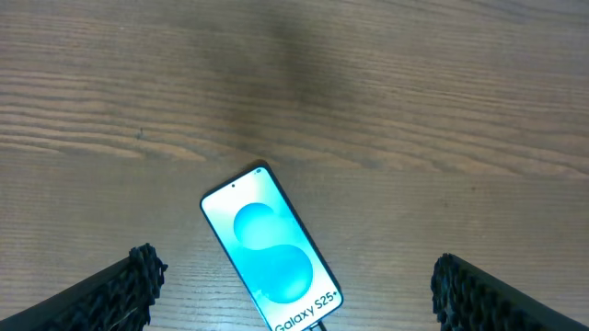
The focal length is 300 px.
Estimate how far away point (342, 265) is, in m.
0.299
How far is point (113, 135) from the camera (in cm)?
29.2
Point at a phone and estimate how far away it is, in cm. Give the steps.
Location: (285, 274)
Endpoints: (236, 271), (306, 230)
Size in pixels = √((306 - 236)² + (271 - 230)²) = 81 px
Physical size ≈ 7.6 cm
Depth = focal length × physical size / size in pixels = 300 × 7.6 / 81 = 28.1 cm
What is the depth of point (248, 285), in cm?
27.8
